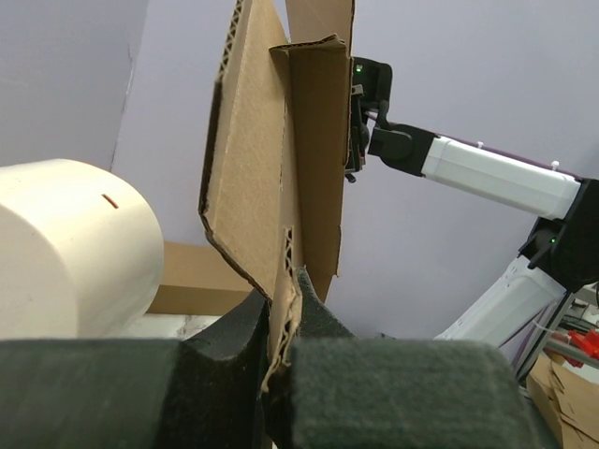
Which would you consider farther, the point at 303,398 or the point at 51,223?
the point at 51,223

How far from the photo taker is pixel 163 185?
885mm

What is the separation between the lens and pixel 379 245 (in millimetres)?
828

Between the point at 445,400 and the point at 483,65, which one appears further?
the point at 483,65

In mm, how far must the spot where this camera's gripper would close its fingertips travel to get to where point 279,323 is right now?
60

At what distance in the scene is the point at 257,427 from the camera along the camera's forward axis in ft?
0.226

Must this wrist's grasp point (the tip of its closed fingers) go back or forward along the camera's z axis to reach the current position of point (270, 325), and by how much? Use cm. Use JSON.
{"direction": "back", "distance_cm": 6.0}

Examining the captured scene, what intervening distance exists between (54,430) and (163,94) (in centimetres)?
91.7

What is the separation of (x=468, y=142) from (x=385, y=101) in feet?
0.403

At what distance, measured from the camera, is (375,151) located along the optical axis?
1.541 ft

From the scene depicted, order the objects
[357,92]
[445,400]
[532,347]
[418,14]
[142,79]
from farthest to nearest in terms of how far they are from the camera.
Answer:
[142,79], [532,347], [418,14], [357,92], [445,400]

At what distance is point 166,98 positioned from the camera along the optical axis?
83.4cm

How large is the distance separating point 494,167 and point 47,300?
50.8 centimetres

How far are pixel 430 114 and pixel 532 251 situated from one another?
1.212 ft

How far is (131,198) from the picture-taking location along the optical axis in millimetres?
446

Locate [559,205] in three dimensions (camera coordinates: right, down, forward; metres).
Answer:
(0.314, -0.030, 0.445)

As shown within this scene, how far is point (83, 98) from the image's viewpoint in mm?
729

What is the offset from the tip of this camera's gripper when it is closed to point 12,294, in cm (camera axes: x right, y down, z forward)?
(-25.7, 4.0, 18.0)

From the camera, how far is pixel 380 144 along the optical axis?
468 millimetres

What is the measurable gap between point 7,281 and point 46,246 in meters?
0.057

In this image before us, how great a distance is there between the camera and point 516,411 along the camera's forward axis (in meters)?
0.030

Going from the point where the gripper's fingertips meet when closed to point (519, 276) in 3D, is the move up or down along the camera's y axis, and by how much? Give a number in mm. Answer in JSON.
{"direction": "down", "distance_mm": 42}

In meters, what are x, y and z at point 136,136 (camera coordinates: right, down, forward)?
(-0.396, -0.222, 0.865)

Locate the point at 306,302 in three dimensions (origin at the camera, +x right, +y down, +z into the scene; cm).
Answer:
(0.1, 2.0, 10.3)

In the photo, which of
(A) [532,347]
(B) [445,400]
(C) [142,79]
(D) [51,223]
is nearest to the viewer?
(B) [445,400]

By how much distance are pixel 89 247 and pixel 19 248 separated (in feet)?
0.177

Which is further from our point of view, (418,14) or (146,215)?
(418,14)
